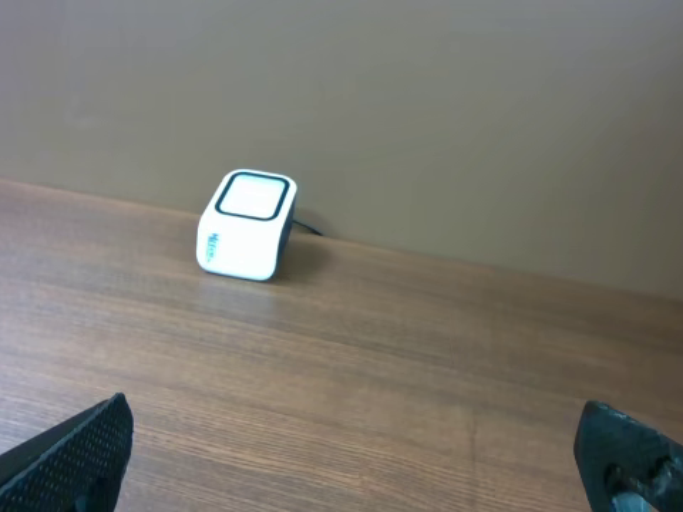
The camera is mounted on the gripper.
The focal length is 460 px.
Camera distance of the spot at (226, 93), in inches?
~23.3 in

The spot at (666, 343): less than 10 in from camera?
no

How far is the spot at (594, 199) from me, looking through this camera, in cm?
~57.3 cm

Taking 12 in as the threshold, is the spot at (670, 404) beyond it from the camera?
yes

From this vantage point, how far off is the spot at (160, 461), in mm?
~295 mm

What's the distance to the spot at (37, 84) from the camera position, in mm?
~625 mm

